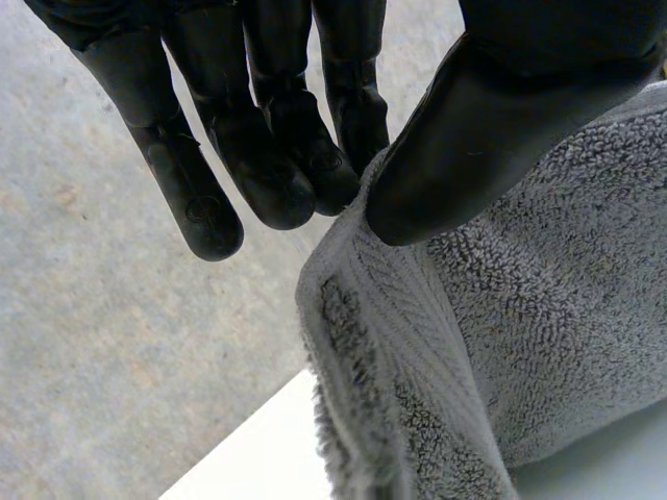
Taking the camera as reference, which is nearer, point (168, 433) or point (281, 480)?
point (281, 480)

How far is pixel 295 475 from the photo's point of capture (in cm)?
44.3

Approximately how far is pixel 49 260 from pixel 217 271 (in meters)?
0.217

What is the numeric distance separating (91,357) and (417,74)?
0.750m

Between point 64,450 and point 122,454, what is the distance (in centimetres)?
7.0

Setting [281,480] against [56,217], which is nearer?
[281,480]

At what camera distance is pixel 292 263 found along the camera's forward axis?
677 mm

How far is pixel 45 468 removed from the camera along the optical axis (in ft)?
1.708

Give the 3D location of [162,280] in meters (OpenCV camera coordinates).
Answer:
(-0.250, 0.039, 0.590)

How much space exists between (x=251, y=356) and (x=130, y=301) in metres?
0.195

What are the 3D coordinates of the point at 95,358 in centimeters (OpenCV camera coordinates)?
(-32.4, 14.3, 55.0)

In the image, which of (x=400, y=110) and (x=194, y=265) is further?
(x=400, y=110)

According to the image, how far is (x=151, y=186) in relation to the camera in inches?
23.32

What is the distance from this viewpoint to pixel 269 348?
0.650 metres

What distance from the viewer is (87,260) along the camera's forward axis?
552 mm

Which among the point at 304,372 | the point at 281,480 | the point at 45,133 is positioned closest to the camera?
the point at 281,480

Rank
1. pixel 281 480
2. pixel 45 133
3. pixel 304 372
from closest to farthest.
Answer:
1. pixel 281 480
2. pixel 45 133
3. pixel 304 372

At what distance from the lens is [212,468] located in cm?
55.9

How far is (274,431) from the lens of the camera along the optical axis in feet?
1.801

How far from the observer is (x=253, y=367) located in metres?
0.638

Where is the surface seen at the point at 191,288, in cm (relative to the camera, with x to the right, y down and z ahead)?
(-21.3, 5.1, 60.6)

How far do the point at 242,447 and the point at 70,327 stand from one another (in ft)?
0.923

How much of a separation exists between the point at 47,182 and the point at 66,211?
4.4 centimetres
